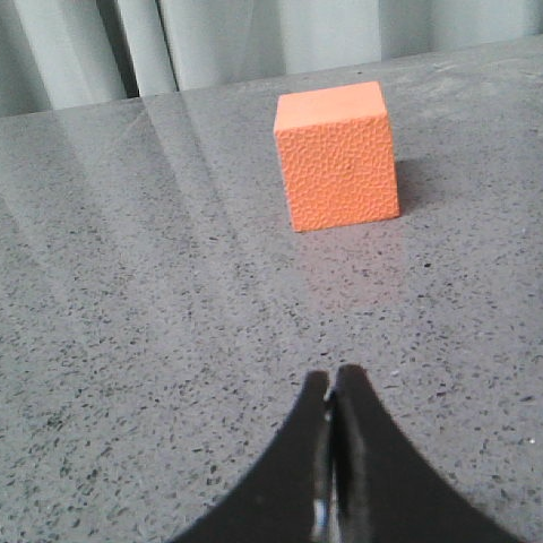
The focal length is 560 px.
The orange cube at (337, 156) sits 289 millimetres from the camera.
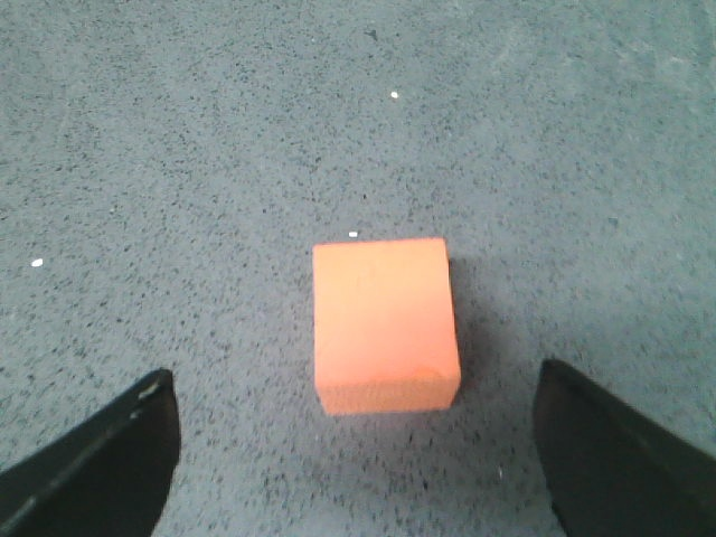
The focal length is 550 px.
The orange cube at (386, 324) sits 229 millimetres from the camera.
